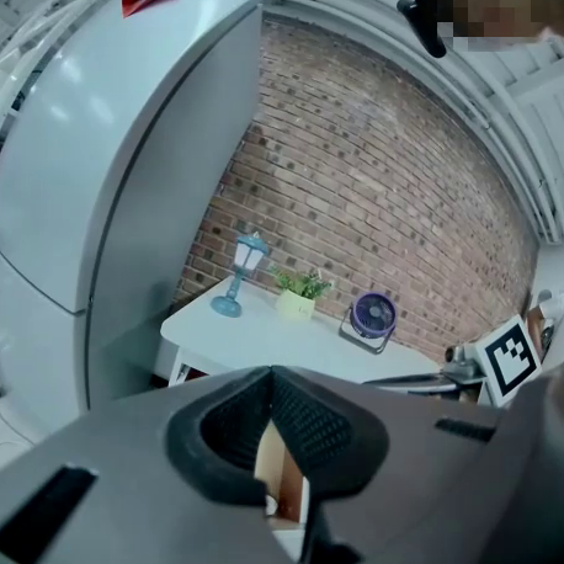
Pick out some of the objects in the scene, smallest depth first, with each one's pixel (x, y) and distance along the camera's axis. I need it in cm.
- blue lantern lamp: [250, 249], 37.1 cm
- purple fan: [372, 315], 55.1 cm
- potted green plant: [299, 293], 59.4 cm

